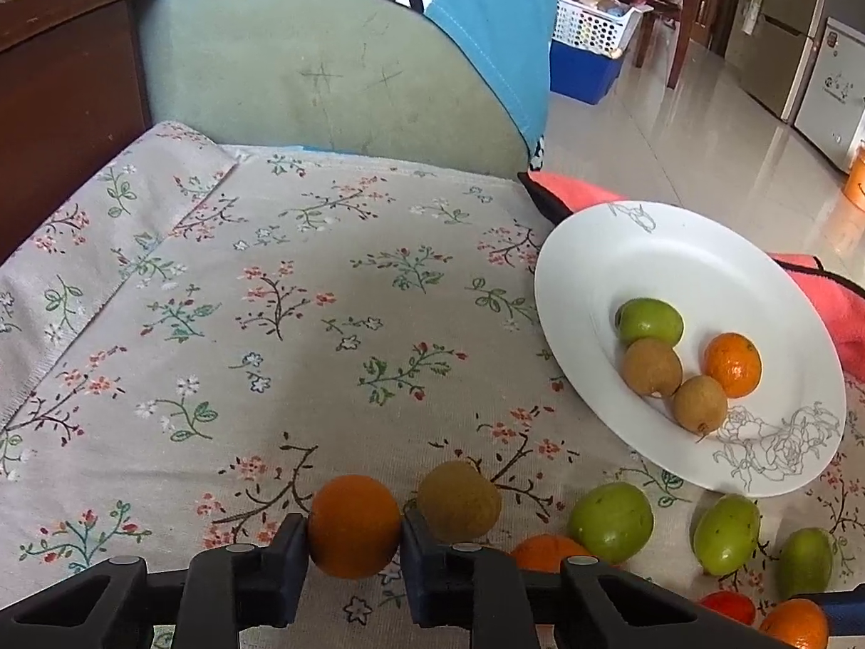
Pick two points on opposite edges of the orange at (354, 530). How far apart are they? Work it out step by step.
Actual size ≈ 2.9 cm
Edges: (354, 475), (354, 578)
Apparent size = 578 - 475 = 103 px
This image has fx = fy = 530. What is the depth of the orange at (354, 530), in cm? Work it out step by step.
Depth = focal length · actual size / apparent size = 530 · 2.9 / 103 = 14.9 cm
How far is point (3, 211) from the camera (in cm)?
23.2
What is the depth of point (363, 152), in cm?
39.0
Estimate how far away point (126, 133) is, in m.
0.343
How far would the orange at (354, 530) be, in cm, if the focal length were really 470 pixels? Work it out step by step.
Depth = focal length · actual size / apparent size = 470 · 2.9 / 103 = 13.2 cm
